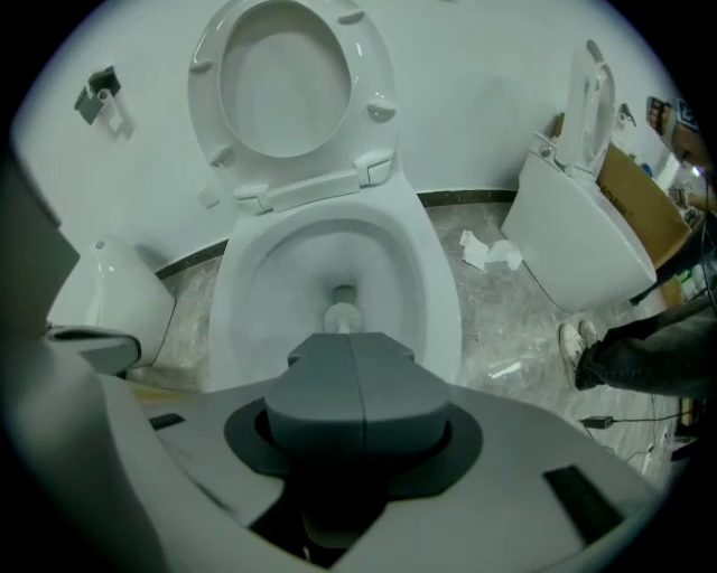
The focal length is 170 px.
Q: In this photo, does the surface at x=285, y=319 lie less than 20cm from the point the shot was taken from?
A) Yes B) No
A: B)
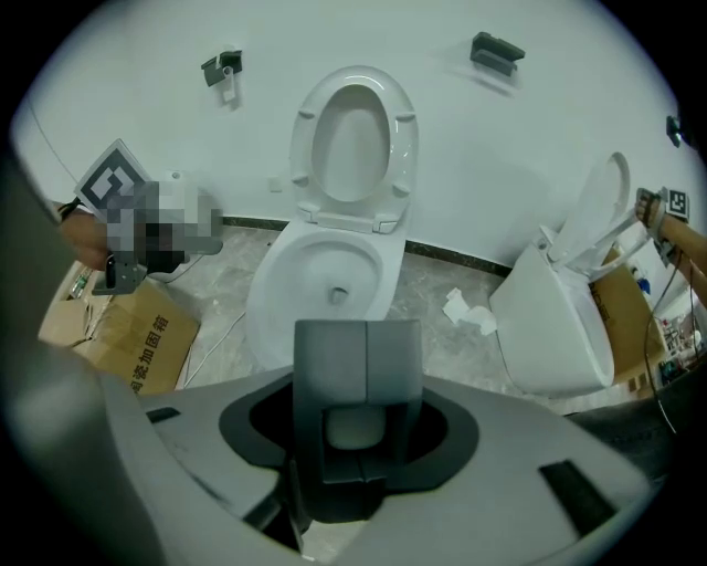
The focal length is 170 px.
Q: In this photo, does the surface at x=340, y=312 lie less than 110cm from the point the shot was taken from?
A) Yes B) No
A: A)
